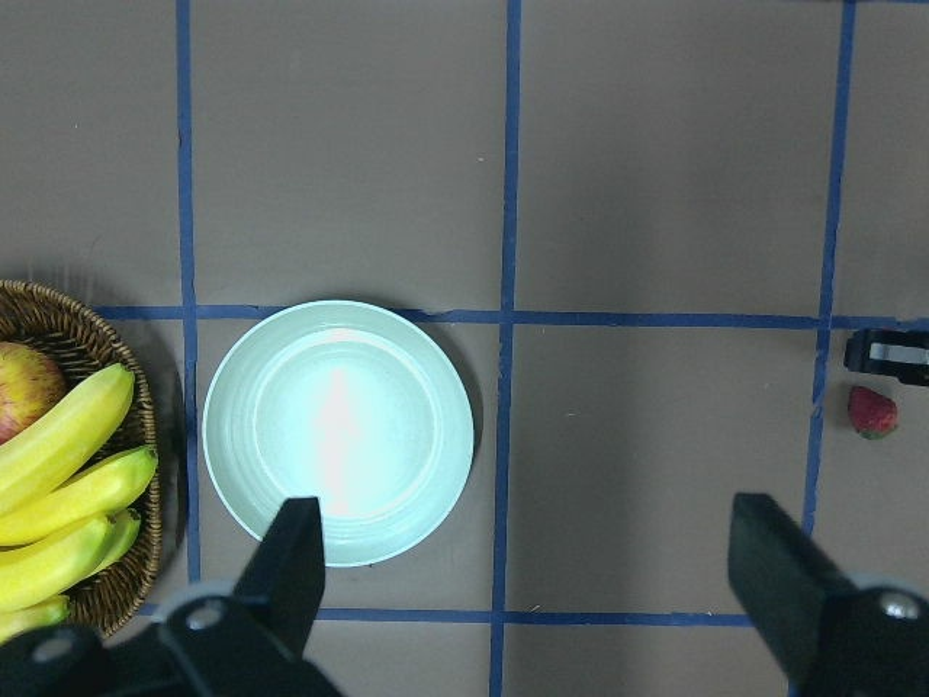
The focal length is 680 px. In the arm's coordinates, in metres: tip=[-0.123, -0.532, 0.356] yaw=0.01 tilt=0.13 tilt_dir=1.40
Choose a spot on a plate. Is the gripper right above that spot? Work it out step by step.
Plate: pixel (337, 405)
Going straight down, the gripper lands at: (492, 359)
Offset right in the image ≈ -0.118 m
Offset up in the image ≈ -0.033 m
Image right, in the arm's axes = (cos(yaw), sin(yaw)) = (cos(0.01), sin(0.01)) = (1.000, 0.010)
Image up, in the arm's axes = (-sin(yaw), cos(yaw)) = (-0.010, 1.000)
Move = offset right · image right + offset up · image up = -0.118 · (1.000, 0.010) + (-0.033) · (-0.010, 1.000) = (-0.118, -0.034) m
New position = tip + move = (-0.123, -0.532) + (-0.118, -0.034) = (-0.241, -0.566) m
Distance to move = √((-0.118)² + (-0.034)²) = 0.123 m
Lined up (within 0.02 m)? 0.123 ≥ 0.02, so no
